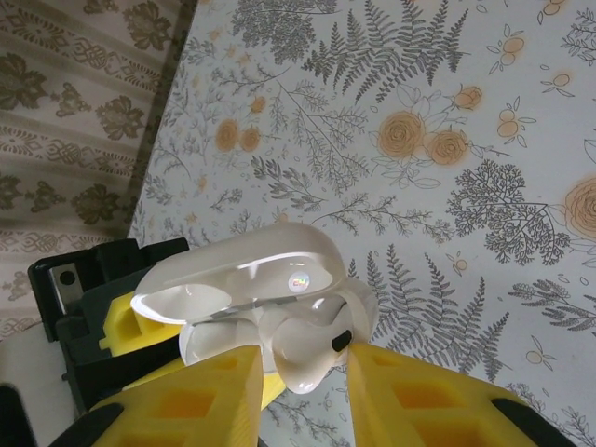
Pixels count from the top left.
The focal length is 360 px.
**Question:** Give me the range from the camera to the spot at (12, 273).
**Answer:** 0.522 metres

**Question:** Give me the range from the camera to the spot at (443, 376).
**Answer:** 0.071 metres

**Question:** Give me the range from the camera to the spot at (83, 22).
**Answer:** 0.477 metres

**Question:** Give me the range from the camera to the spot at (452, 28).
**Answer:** 0.287 metres

